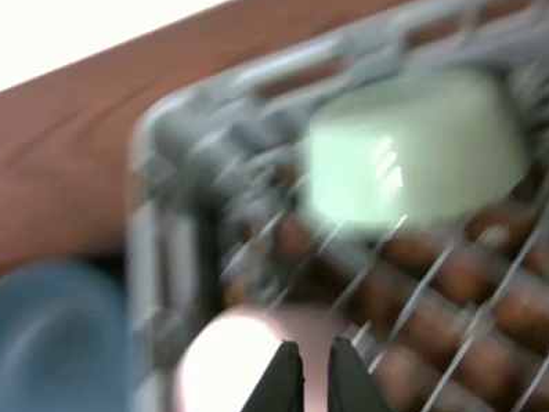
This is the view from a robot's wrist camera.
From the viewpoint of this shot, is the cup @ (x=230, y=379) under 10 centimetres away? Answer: No
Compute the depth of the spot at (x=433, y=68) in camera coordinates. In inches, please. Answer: 10 inches or so.
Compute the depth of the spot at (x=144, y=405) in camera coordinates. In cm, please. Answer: Roughly 22 centimetres from the viewpoint.
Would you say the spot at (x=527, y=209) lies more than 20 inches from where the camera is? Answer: No
